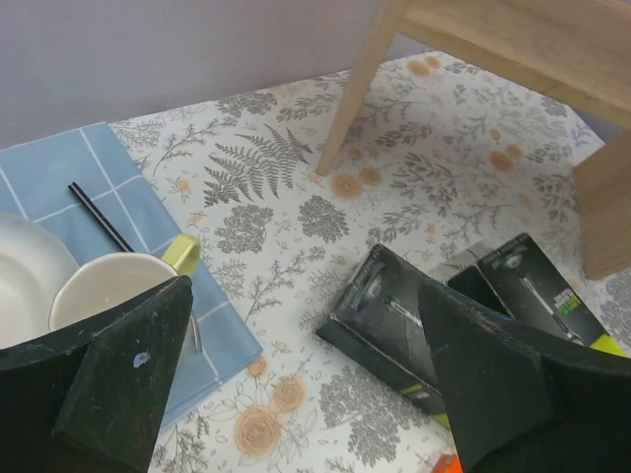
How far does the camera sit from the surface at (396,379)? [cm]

I'd say 35.8 cm.

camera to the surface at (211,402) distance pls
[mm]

335 mm or so.

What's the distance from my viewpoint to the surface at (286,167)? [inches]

18.5 in, roughly.

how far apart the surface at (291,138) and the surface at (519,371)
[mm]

Around 448 mm, point to point.

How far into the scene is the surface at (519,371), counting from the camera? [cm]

Roughly 7.9 cm.

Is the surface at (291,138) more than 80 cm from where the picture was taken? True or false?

False.

